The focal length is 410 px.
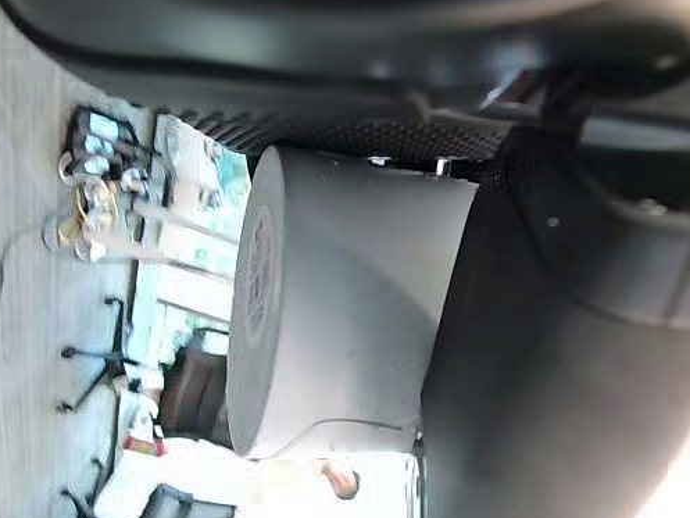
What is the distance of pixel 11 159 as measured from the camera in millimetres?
1170

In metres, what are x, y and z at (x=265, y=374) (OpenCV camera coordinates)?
(-0.015, 0.022, 0.078)

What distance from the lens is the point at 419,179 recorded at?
86 millimetres

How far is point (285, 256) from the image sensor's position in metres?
0.075

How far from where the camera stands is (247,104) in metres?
0.060

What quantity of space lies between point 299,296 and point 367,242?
1.6cm

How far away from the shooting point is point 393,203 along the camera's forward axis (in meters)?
0.081

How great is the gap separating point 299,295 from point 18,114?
55.88 inches

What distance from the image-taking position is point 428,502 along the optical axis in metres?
0.069

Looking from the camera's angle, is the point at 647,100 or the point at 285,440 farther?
the point at 285,440

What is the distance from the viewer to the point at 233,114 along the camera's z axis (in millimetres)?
67

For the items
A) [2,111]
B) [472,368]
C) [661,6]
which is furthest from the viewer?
[2,111]

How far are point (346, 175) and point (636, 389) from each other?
6.0 centimetres

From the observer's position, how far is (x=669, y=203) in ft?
0.140

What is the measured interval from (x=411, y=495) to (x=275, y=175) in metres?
0.066

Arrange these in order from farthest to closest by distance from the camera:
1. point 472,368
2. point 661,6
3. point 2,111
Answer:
point 2,111
point 472,368
point 661,6

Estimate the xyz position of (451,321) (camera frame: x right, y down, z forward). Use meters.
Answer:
(0.017, 0.010, 0.066)

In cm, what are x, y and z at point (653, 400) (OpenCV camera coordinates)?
(3.8, 1.7, 4.8)

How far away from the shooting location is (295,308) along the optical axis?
0.073 m

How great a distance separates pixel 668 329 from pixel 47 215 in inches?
63.20

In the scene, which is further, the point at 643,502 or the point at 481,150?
the point at 481,150

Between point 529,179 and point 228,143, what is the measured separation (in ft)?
0.216

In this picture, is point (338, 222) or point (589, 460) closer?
point (589, 460)
